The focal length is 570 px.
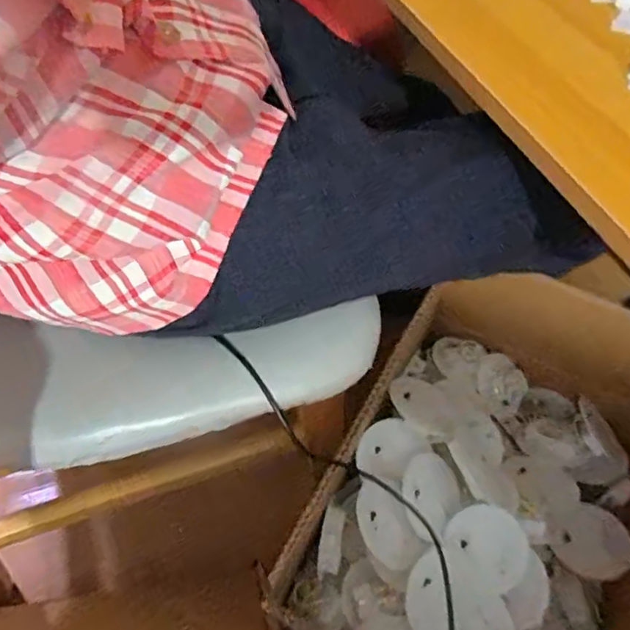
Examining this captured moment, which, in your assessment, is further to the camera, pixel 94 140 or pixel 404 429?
pixel 404 429

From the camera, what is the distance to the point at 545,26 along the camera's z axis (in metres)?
0.445

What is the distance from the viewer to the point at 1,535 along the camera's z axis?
0.510 meters

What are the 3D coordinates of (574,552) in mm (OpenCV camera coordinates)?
(225, 207, 548)

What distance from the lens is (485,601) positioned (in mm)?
471

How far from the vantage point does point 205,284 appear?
35.5 centimetres

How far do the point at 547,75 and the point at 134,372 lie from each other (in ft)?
1.160

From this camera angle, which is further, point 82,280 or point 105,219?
point 82,280

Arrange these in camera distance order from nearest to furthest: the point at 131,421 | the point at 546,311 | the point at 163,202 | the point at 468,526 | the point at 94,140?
the point at 94,140
the point at 163,202
the point at 131,421
the point at 468,526
the point at 546,311

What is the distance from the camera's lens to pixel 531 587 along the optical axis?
477 mm

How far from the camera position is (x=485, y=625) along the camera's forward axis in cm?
46.3

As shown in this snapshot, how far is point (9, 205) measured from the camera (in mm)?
270

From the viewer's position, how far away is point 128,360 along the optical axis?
39.8 centimetres

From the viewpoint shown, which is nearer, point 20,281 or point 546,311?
point 20,281

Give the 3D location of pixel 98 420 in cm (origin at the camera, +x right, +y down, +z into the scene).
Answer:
(-15.0, 7.2, 38.3)

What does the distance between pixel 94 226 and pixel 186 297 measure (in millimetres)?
81

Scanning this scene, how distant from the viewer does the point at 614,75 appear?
398 millimetres

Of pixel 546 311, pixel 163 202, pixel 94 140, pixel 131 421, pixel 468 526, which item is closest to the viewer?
pixel 94 140

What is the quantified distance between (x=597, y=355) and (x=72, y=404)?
19.38 inches

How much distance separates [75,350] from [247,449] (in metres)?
0.271

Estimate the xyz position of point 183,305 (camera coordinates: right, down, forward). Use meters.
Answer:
(-0.084, -0.006, 0.352)

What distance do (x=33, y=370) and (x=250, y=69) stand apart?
0.838 ft

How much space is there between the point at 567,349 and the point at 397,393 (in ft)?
0.678
